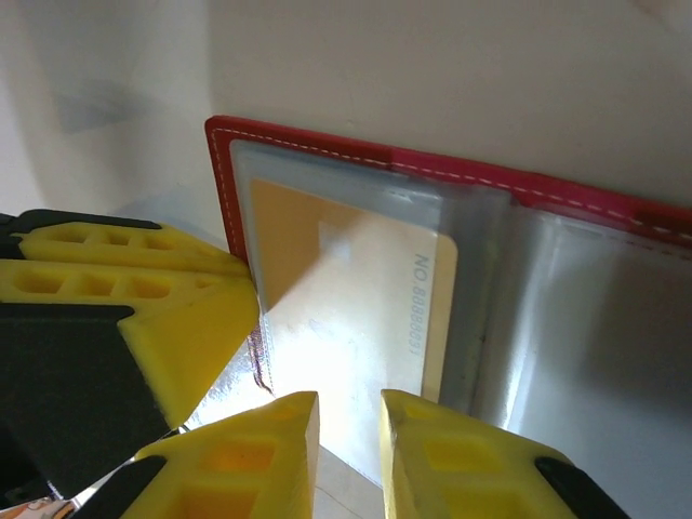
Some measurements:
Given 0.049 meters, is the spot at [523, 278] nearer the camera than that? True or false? False.
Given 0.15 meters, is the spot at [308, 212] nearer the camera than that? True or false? True.
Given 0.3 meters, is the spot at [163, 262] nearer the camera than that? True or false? True.
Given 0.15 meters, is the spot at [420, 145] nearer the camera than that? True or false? True.
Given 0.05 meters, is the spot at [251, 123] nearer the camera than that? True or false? False.
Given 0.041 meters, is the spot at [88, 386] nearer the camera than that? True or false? False.
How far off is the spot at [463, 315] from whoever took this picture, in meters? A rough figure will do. Roughly 0.08 meters.
